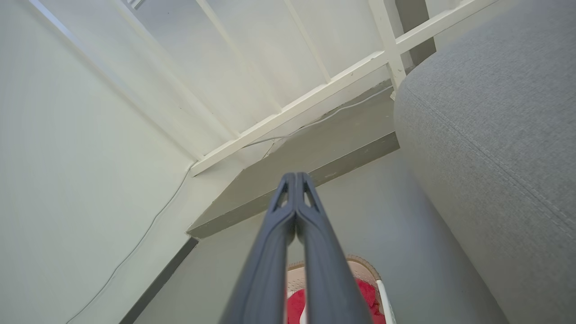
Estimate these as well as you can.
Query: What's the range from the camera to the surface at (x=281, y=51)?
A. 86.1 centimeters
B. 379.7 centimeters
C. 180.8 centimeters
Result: A
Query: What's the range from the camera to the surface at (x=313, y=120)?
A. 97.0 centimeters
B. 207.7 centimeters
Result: A
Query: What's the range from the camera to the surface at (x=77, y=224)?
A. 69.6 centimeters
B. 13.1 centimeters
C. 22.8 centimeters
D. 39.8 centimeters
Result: A
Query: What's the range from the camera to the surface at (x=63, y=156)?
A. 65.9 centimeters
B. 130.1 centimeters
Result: A
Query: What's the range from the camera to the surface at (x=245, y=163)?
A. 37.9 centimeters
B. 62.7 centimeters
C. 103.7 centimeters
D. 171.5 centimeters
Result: C
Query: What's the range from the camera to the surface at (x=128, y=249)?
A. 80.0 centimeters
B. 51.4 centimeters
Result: A
